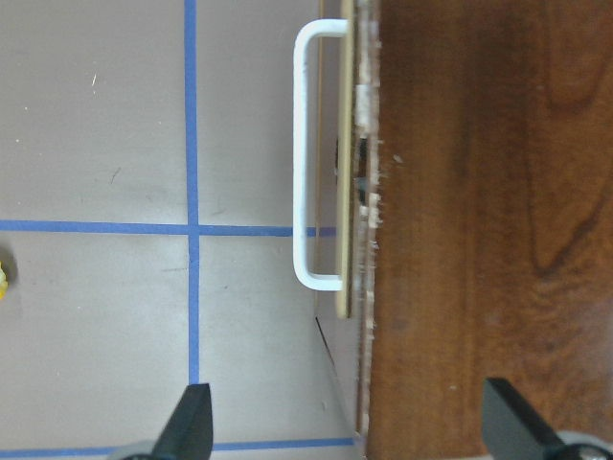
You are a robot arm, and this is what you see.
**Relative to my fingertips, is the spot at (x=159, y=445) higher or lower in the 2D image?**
lower

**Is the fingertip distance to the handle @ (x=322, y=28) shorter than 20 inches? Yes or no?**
yes

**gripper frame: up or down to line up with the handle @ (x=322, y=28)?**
up

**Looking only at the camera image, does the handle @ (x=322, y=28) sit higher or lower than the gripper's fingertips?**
higher

